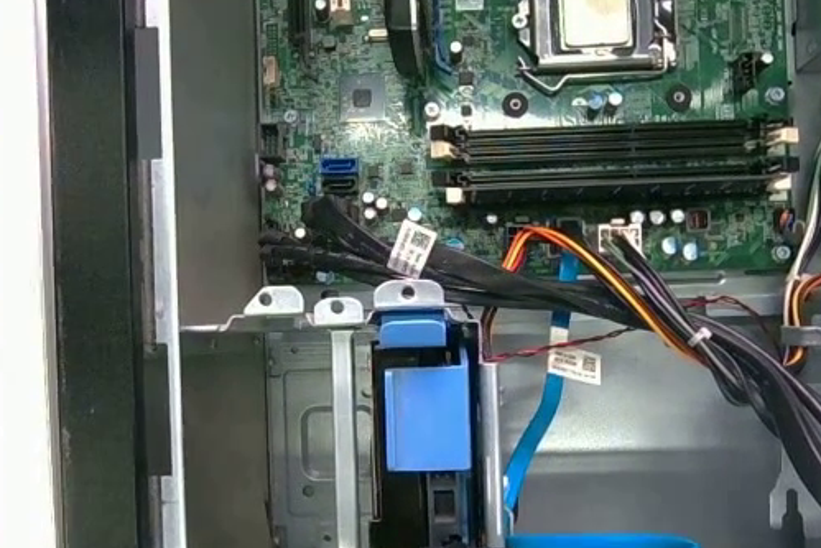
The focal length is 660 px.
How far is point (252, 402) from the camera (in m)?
0.295
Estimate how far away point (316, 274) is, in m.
0.300
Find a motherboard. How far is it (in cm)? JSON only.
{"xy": [477, 81], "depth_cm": 30.5}
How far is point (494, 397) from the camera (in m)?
0.175
